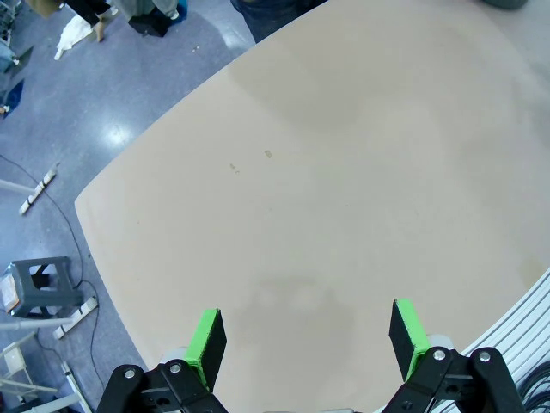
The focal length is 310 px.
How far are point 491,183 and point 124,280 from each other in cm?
60.2

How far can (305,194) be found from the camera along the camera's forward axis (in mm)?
431

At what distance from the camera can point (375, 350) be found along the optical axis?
376 millimetres

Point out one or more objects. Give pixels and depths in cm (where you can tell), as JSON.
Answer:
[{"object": "brown tabletop", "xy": [344, 172], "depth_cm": 42.3}, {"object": "grey stool", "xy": [36, 284]}]

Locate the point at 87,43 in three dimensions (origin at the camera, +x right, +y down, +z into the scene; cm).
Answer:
(-145.3, -130.1, 186.8)

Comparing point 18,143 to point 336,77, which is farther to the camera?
point 18,143

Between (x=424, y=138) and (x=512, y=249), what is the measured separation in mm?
210

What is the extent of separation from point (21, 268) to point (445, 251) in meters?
1.78

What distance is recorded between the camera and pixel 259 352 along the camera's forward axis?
1.351 feet

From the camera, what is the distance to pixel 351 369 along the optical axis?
1.242 feet

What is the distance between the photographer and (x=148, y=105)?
5.249ft

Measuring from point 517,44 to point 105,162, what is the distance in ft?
6.20

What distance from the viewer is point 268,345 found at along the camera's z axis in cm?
41.0

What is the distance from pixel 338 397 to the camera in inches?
14.77

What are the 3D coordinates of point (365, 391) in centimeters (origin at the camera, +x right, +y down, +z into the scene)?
(12.8, 25.1, 36.8)

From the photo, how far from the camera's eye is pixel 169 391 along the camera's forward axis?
82 millimetres

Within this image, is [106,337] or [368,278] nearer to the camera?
[368,278]

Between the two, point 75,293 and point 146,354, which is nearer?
point 146,354
